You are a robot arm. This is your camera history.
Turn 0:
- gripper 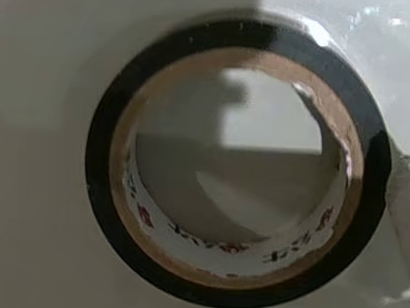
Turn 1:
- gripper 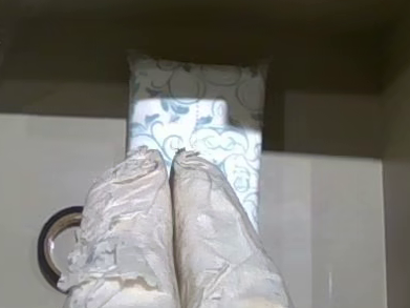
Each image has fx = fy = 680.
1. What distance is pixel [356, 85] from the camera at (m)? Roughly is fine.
0.57
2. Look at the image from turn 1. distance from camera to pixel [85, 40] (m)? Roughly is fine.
0.56
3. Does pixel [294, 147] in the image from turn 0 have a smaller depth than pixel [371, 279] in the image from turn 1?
yes
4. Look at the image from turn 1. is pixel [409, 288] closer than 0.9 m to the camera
yes
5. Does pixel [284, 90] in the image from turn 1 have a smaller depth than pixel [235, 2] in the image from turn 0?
no
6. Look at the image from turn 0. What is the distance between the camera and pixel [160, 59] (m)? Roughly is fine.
0.14
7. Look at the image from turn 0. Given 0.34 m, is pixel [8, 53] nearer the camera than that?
yes
